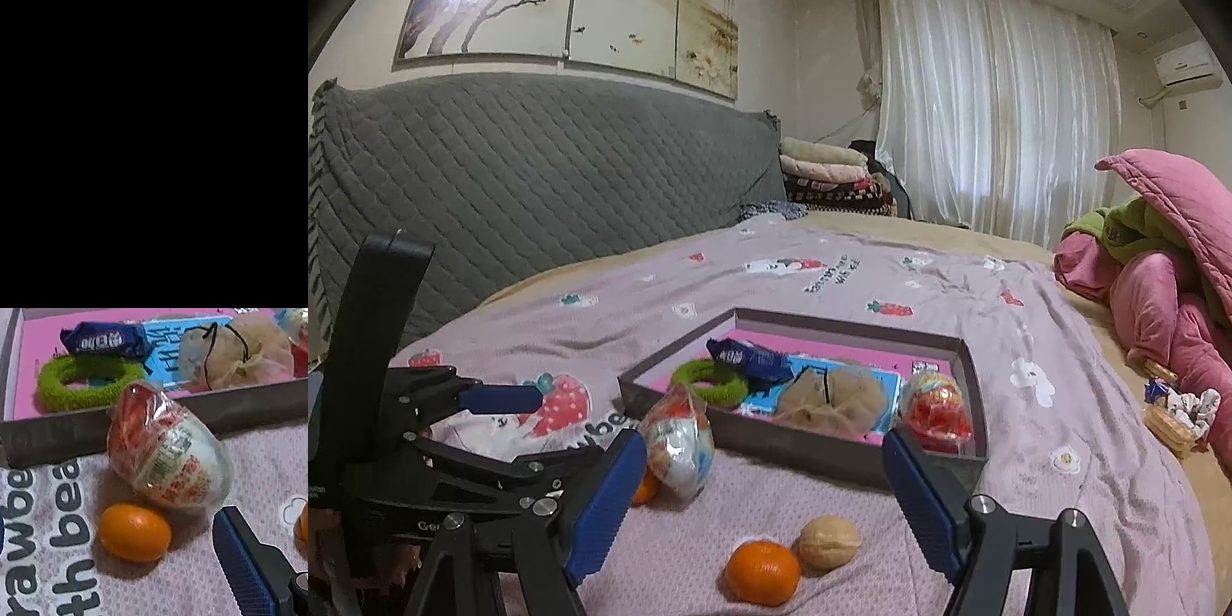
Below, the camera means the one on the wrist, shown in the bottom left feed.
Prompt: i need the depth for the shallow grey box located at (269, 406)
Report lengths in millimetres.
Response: 228mm.

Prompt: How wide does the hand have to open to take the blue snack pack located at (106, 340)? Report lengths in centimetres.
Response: 2.7cm.

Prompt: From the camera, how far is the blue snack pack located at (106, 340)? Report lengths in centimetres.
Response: 26.1cm.

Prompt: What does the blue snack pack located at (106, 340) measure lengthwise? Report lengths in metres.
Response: 0.072m.

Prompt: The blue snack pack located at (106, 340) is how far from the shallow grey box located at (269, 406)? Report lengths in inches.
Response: 5.1in.

